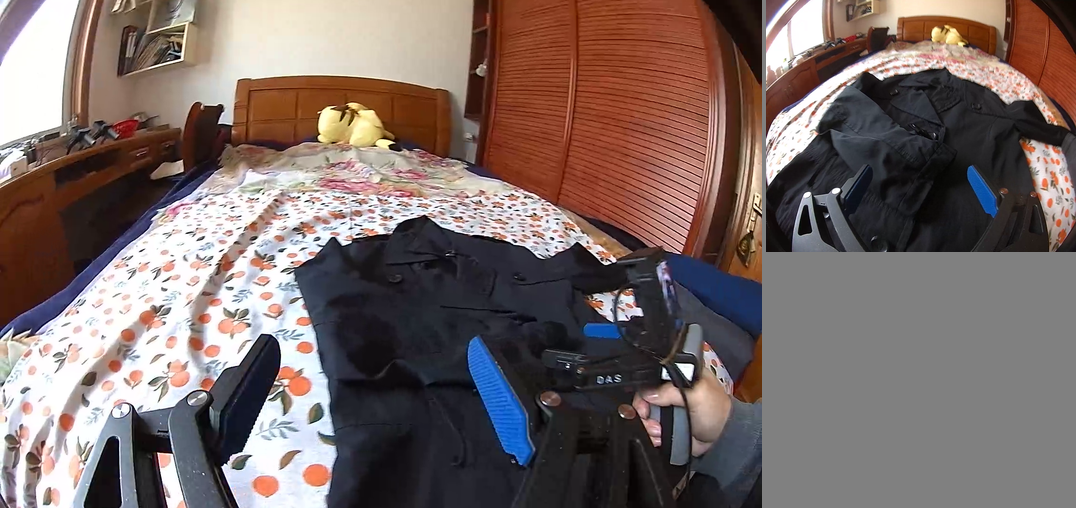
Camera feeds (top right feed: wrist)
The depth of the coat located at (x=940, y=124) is 24 centimeters.
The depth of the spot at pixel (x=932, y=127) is 24 centimeters.
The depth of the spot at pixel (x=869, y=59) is 80 centimeters.
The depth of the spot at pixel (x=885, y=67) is 56 centimeters.
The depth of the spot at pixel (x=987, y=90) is 33 centimeters.
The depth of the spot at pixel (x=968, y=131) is 23 centimeters.
